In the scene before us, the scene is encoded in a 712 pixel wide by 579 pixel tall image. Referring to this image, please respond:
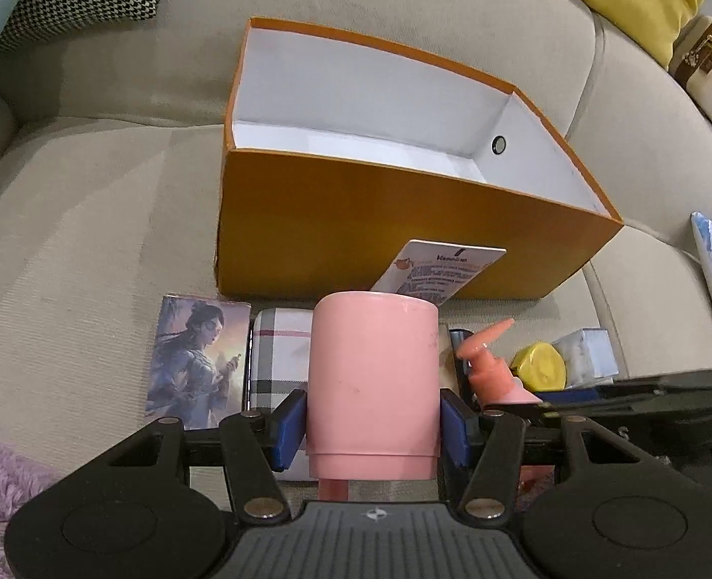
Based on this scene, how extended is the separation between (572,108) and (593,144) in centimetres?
6.9

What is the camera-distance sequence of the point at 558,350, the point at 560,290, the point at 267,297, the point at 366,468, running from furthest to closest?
1. the point at 560,290
2. the point at 558,350
3. the point at 267,297
4. the point at 366,468

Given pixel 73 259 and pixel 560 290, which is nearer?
pixel 73 259

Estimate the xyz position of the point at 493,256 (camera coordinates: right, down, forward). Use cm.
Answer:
(6.9, -1.7, 18.4)

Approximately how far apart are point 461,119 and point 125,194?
0.320 m

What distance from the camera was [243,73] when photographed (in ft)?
0.920

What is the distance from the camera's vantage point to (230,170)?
146 mm

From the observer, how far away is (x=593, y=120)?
1.305ft

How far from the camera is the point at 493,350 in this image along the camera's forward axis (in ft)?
0.923

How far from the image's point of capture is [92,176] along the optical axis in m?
0.251

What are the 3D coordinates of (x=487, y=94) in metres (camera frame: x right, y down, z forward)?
(0.129, -0.198, 0.332)

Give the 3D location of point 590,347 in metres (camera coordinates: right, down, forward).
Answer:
(0.187, 0.044, 0.262)

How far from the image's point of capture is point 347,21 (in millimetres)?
294

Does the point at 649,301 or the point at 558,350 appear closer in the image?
the point at 558,350

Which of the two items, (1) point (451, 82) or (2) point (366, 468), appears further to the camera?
(1) point (451, 82)

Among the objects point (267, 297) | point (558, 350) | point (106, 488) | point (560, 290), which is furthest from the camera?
point (560, 290)

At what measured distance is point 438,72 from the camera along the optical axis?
310 mm

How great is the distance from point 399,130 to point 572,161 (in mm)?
171

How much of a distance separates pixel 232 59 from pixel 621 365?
1.608ft

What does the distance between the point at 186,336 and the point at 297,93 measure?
237mm

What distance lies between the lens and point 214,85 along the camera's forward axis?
310 millimetres

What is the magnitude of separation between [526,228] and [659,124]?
0.470 metres

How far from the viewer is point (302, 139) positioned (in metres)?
0.334
